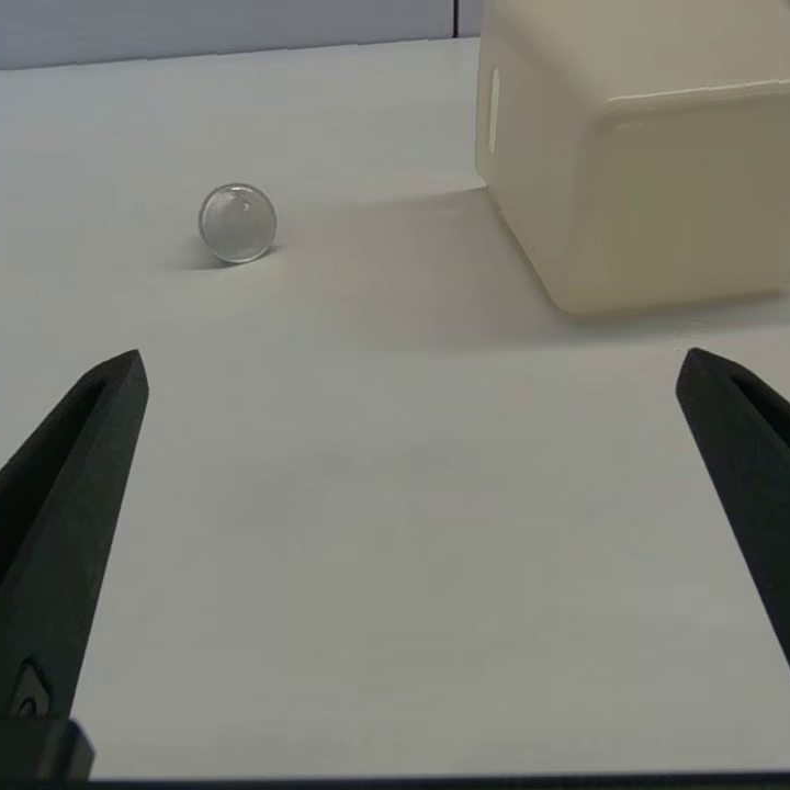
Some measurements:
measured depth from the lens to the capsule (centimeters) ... 33.2
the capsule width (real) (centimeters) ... 3.7
